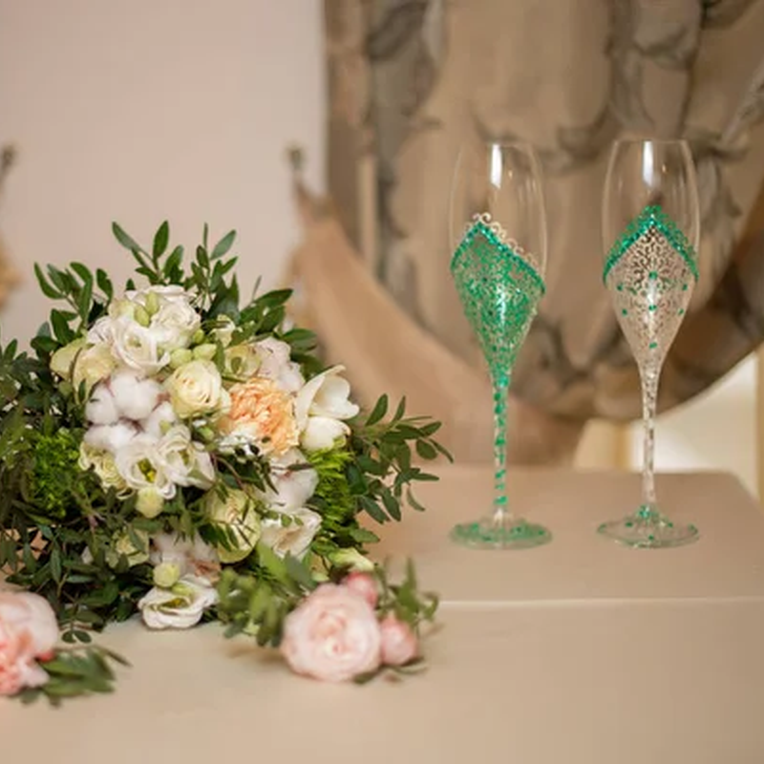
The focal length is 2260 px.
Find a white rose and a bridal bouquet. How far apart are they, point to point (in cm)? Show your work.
White rose: at (333, 636), depth ~ 116.5 cm
Bridal bouquet: at (186, 459), depth ~ 123.5 cm
Difference in the image plane ~ 11.8 cm
Depth difference = 123.5 - 116.5 = 7.0 cm
Distance = sqrt(difference in the image plane**2 + depth difference**2) = sqrt(11.8**2 + 7.0**2) = 13.7 cm
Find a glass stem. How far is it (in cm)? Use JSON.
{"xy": [650, 438], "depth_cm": 144.9}
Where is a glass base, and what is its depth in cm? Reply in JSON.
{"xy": [501, 533], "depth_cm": 144.6}
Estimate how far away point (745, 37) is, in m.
1.939
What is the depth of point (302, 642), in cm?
116.9
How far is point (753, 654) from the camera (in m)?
1.213
